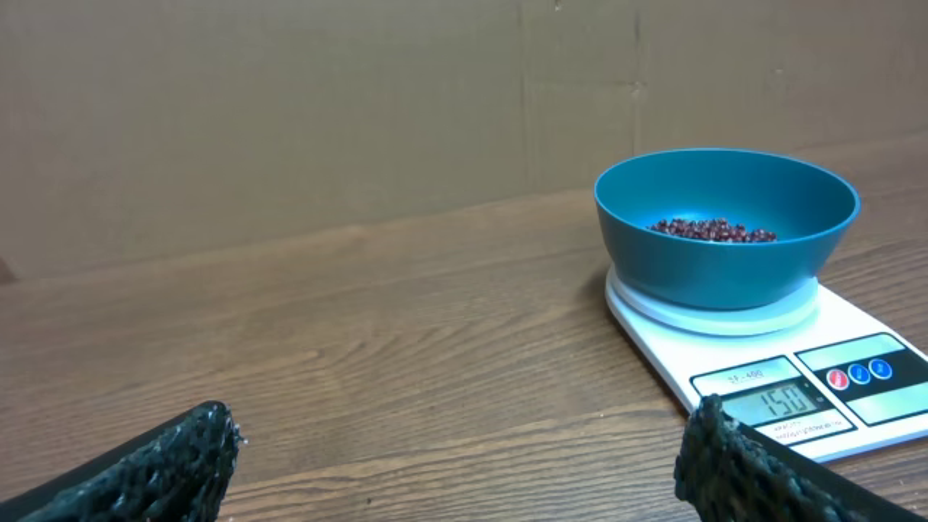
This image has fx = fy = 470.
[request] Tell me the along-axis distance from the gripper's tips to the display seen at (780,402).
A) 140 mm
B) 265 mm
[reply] A
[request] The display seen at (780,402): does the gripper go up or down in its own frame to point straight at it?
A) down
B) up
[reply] A
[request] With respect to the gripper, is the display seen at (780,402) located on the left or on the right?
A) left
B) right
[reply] B
